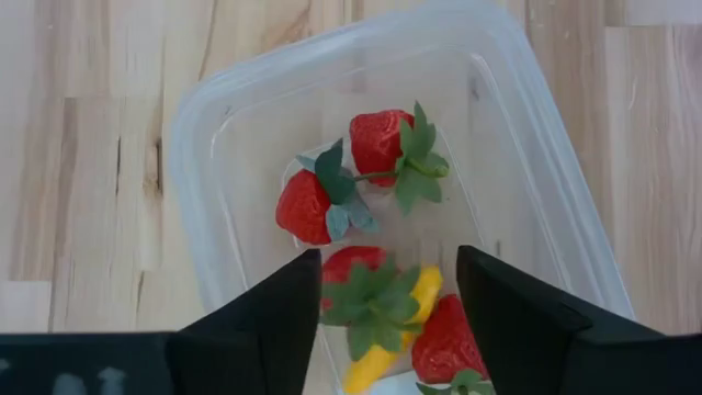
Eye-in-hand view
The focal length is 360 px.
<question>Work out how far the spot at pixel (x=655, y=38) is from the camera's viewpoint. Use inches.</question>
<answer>Approximately 6.3 inches.</answer>
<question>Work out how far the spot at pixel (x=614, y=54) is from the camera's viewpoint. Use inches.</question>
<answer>Approximately 6.3 inches.</answer>
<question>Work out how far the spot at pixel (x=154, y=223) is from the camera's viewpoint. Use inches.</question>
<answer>Approximately 6.7 inches.</answer>
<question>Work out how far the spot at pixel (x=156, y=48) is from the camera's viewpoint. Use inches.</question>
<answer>Approximately 7.0 inches.</answer>
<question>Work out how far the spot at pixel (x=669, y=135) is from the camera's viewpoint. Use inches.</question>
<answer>Approximately 6.2 inches.</answer>
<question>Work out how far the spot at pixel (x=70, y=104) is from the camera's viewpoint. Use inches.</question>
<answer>Approximately 7.0 inches.</answer>
